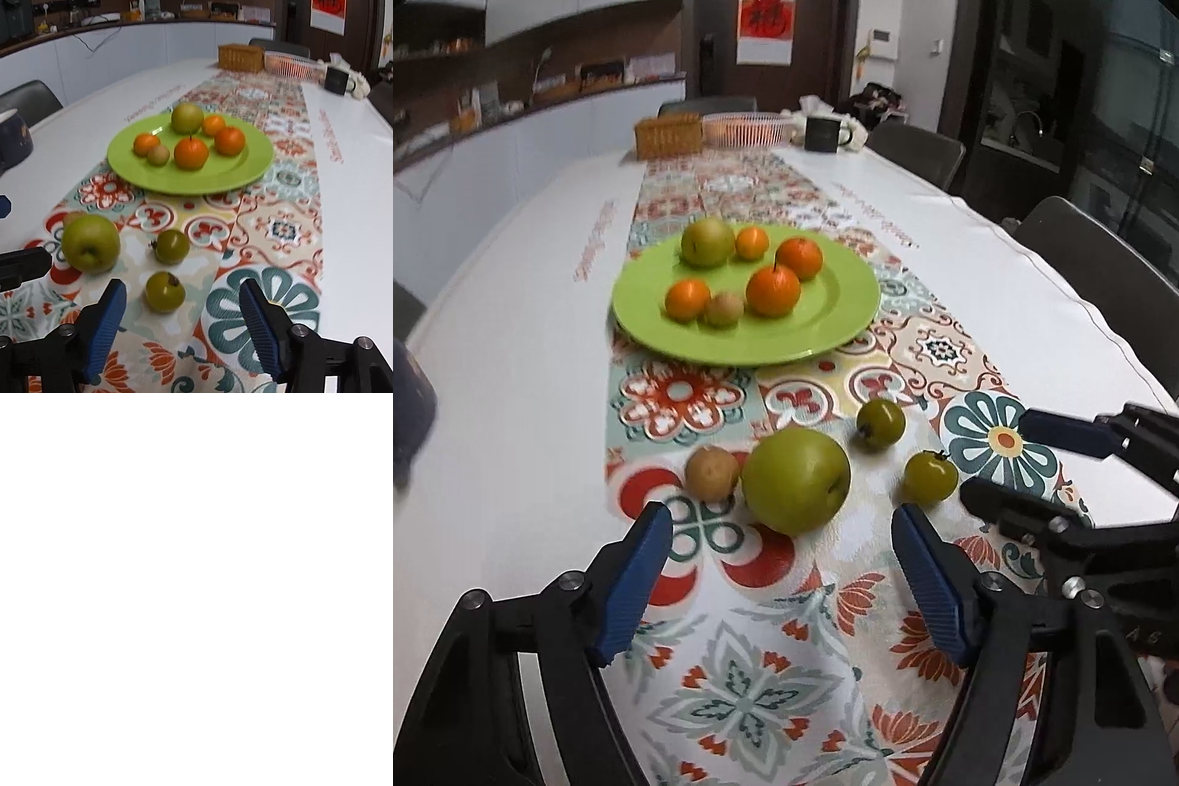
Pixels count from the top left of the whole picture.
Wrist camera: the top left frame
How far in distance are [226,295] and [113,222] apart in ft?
0.426

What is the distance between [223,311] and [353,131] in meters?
0.494

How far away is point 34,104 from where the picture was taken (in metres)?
0.490

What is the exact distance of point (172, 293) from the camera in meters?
0.149

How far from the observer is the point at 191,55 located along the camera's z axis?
5.847 feet

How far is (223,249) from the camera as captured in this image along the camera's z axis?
205 millimetres

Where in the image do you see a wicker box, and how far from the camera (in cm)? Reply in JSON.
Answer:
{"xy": [241, 57], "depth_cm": 77.4}

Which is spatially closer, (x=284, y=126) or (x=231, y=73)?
(x=284, y=126)

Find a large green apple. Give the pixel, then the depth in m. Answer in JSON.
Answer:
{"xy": [90, 243], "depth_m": 0.160}

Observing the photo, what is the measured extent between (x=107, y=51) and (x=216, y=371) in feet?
5.058

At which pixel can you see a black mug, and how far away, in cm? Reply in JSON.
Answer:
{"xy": [336, 80], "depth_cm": 67.0}

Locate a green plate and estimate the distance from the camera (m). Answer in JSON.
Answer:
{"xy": [218, 181], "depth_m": 0.252}

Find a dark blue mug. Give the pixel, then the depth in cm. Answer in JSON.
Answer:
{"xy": [6, 141], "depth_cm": 29.3}

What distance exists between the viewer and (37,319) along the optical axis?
5.64 inches

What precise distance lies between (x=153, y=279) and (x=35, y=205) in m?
0.198

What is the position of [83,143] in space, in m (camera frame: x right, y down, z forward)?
(-0.187, -0.092, 0.364)

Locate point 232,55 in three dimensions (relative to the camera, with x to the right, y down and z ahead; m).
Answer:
(0.138, -0.527, 0.780)

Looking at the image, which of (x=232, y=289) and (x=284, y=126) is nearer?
(x=232, y=289)

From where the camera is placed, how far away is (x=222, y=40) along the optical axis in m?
1.628

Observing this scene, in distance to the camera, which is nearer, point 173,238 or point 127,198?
point 173,238

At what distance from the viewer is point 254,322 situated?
93mm

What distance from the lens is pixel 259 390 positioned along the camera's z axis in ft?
0.375
